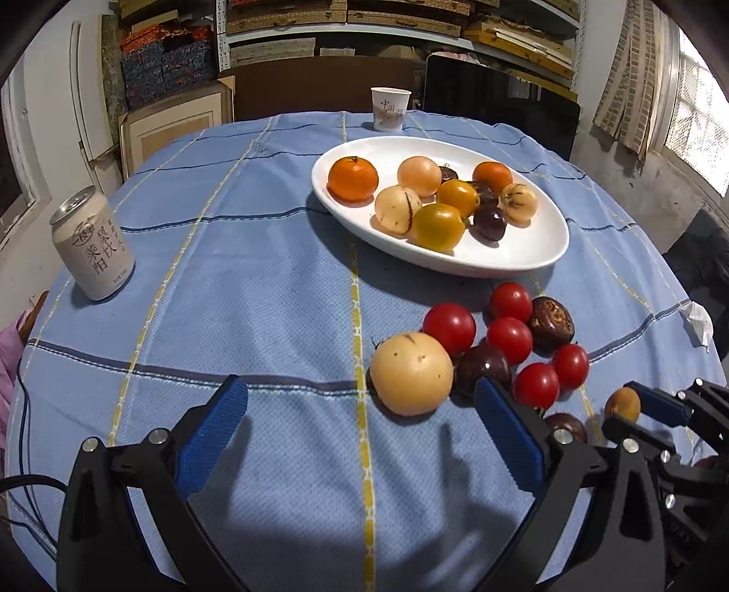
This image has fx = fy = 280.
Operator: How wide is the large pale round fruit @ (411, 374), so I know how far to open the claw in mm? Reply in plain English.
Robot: Width-wise, the large pale round fruit @ (411, 374) comes in at 40 millimeters.
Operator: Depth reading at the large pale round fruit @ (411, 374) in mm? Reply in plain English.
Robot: The large pale round fruit @ (411, 374) sits 125 millimeters from the camera.
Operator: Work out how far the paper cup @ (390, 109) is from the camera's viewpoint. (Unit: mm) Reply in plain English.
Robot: The paper cup @ (390, 109) sits 411 millimeters from the camera.
